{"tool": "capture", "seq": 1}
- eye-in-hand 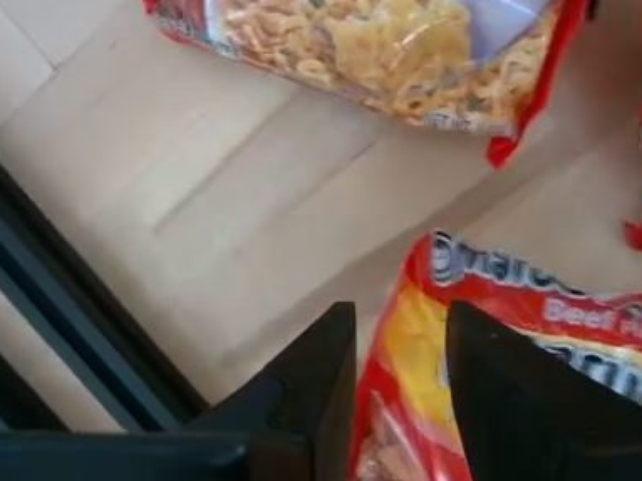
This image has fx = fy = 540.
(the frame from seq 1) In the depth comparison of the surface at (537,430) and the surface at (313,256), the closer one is the surface at (537,430).
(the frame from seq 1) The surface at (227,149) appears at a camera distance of 196 millimetres.
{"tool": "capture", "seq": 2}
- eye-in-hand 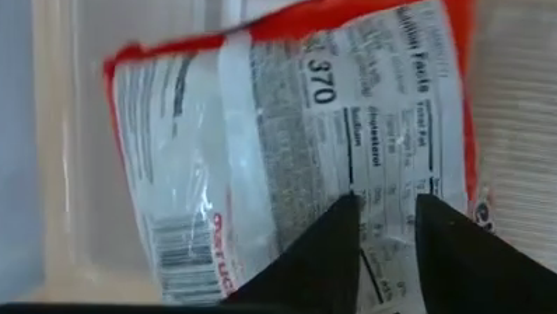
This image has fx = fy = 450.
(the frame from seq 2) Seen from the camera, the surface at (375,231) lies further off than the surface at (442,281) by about 32 millimetres.
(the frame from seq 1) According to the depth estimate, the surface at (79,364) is 200 millimetres from the camera.
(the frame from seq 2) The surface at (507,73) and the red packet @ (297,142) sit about 79 millimetres from each other.
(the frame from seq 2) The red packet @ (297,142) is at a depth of 113 millimetres.
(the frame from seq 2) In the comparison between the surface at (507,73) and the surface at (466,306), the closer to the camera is the surface at (466,306).
